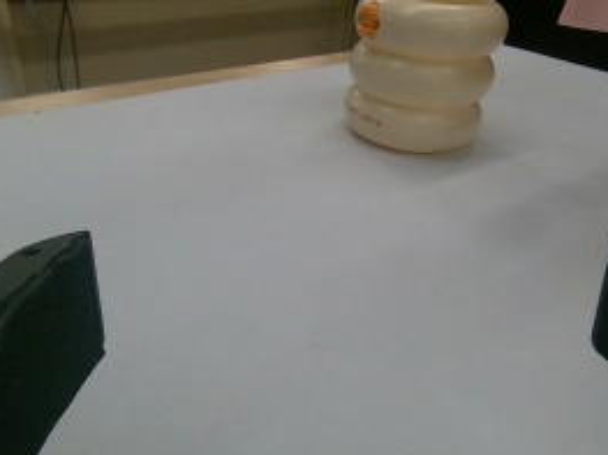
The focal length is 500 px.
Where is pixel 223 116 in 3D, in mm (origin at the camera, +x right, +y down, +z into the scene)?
(-65, -89, 403)

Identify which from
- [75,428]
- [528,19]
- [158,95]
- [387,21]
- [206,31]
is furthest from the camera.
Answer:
[206,31]

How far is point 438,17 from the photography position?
31.3cm

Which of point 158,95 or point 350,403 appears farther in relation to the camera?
point 158,95

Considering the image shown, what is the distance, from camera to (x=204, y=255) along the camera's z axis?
245 mm

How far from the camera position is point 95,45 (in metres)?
1.461

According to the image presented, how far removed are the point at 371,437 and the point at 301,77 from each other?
410mm

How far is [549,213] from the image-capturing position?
30.7cm

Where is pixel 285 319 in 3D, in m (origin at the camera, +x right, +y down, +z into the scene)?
(-0.008, 0.039, 0.212)

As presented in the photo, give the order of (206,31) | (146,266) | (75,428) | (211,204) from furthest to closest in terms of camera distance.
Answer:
(206,31) → (211,204) → (146,266) → (75,428)

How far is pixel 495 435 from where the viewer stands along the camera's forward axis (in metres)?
0.171

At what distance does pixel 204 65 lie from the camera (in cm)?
165.9

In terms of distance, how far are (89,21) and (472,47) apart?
140.2 centimetres

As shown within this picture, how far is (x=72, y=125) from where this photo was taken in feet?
1.200

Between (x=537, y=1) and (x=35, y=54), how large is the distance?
1.261 metres

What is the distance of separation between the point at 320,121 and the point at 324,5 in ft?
5.078

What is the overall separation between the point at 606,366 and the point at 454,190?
14.7cm

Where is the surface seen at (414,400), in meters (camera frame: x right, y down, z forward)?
(0.040, 0.063, 0.181)

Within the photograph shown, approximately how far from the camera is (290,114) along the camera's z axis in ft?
1.377

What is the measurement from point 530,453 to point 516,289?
0.092 metres

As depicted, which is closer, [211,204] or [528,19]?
[211,204]

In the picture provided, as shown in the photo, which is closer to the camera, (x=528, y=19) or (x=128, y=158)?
(x=128, y=158)

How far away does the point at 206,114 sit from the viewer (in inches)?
16.03
